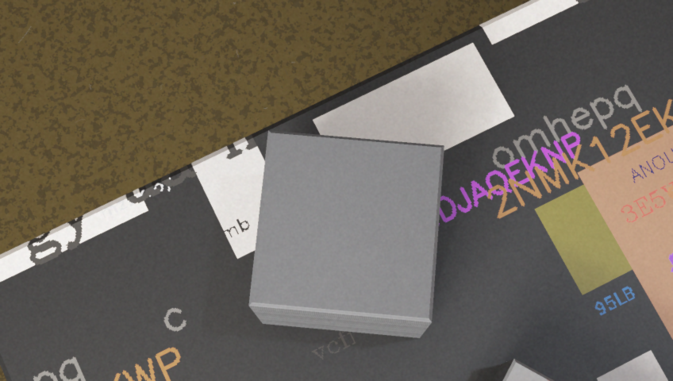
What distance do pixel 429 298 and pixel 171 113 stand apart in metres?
0.84

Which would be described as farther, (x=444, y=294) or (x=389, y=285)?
(x=444, y=294)

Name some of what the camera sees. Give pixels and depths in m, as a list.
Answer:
- cube (348,234): 0.283 m

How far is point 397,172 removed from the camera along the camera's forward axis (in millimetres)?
287

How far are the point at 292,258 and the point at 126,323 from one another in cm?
7.5

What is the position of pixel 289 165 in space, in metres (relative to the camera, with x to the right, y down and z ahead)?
(-0.013, -0.007, 0.287)

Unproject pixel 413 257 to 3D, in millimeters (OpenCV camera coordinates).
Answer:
(21, 18, 281)

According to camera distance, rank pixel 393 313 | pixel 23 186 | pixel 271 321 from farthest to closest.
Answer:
pixel 23 186 > pixel 271 321 > pixel 393 313

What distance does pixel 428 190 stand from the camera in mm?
285

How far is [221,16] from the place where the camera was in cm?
111.2

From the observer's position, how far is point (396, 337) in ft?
1.07

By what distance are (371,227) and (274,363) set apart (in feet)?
0.22

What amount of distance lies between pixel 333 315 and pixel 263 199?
0.122 feet

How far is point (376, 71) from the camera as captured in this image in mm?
1096

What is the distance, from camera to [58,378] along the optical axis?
32.4cm

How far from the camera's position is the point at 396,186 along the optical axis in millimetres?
286

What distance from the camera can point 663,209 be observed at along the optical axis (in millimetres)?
334

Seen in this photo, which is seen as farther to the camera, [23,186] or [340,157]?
[23,186]
